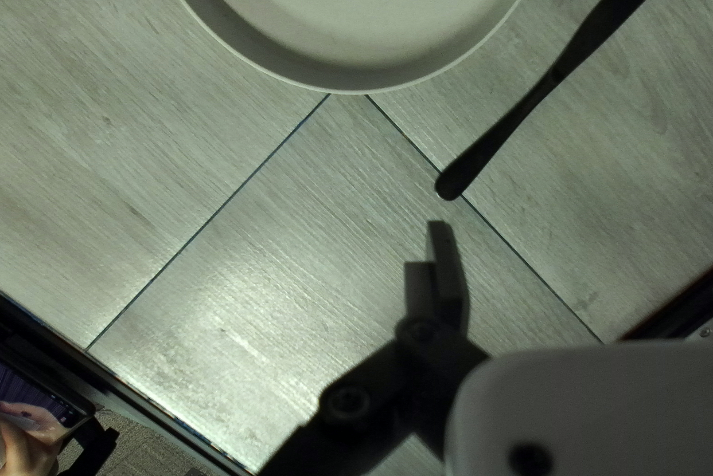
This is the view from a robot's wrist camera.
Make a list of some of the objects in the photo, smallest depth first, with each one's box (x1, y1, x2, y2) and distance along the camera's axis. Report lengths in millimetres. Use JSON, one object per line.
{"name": "white plate", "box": [184, 0, 519, 94], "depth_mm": 319}
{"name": "black utensil", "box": [435, 0, 644, 201], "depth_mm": 325}

